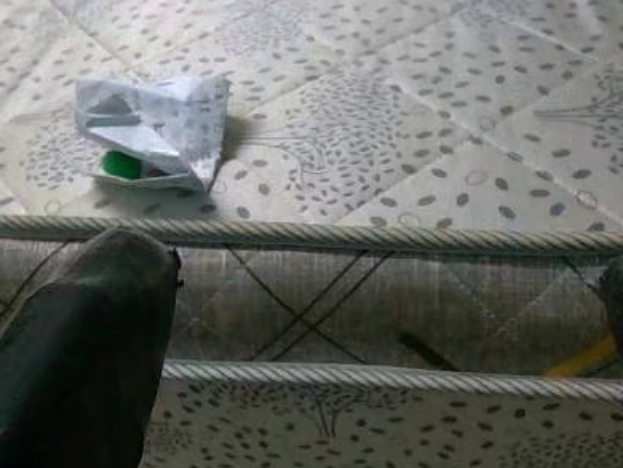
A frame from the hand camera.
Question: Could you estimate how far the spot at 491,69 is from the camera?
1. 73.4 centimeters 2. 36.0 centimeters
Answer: 2

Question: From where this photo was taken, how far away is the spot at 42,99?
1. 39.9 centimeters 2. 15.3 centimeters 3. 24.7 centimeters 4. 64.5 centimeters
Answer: 1

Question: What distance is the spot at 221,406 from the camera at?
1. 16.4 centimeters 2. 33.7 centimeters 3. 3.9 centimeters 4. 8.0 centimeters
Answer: 2

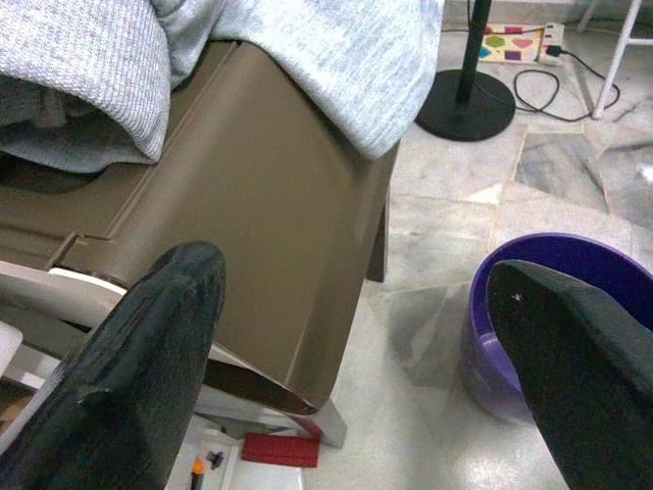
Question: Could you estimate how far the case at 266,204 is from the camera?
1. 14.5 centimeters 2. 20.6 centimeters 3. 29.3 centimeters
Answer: 2

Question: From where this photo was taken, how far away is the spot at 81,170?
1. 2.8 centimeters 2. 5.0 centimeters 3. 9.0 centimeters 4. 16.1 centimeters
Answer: 4

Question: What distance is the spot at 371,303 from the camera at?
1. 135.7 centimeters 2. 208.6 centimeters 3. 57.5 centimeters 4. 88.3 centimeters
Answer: 4

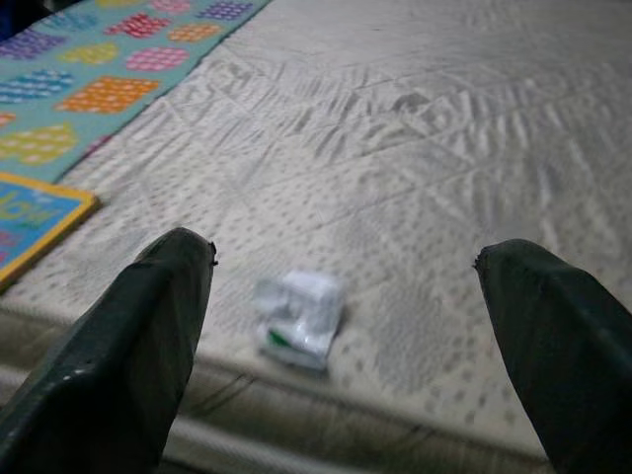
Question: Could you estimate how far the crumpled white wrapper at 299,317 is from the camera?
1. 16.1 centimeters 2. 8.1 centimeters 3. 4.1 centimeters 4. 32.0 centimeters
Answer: 4

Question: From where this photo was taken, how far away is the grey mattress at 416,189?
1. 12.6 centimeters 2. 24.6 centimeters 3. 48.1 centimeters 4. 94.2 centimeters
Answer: 3

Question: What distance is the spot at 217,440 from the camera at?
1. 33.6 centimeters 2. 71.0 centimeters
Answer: 1

